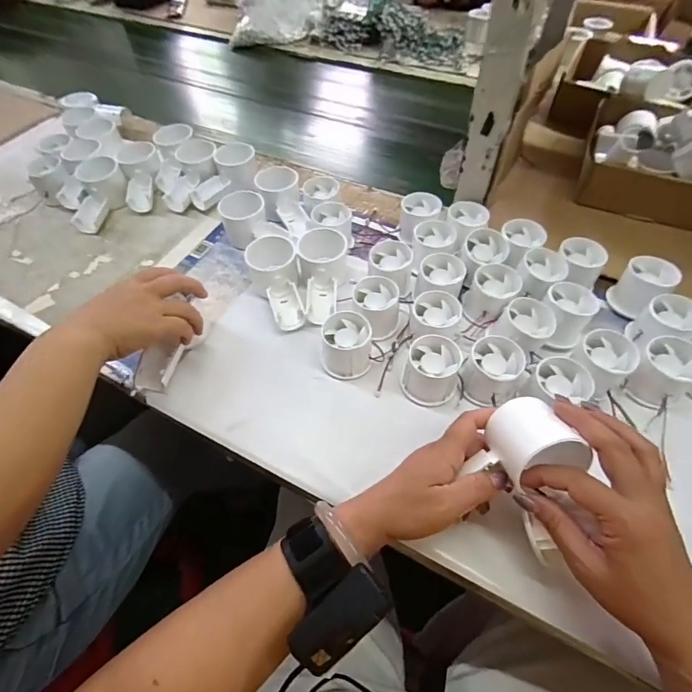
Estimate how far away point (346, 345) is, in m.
0.412
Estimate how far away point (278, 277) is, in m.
0.470
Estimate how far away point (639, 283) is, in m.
0.443
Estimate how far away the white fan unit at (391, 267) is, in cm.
49.3
